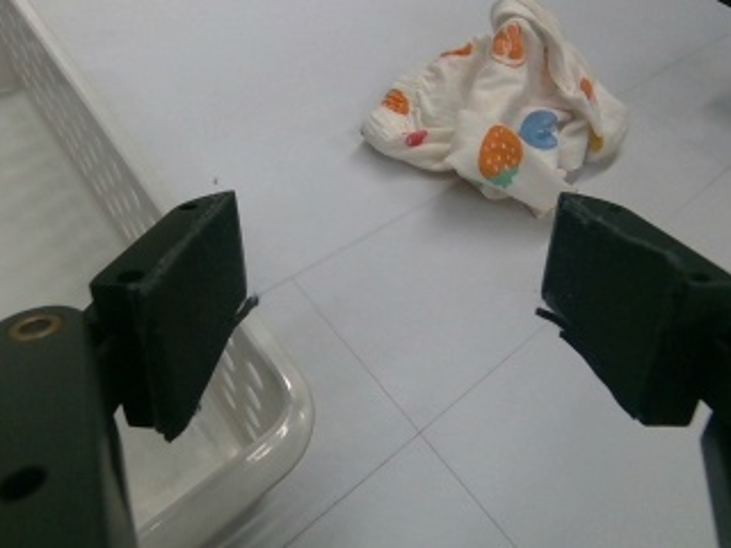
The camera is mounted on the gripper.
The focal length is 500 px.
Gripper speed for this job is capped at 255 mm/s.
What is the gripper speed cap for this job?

255 mm/s

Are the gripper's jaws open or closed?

Open

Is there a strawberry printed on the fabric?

Yes, there is

Is it more than 10 centimeters from the camera to the cloth at (496, 108)?

Yes.

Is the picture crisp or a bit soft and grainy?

A bit soft and grainy

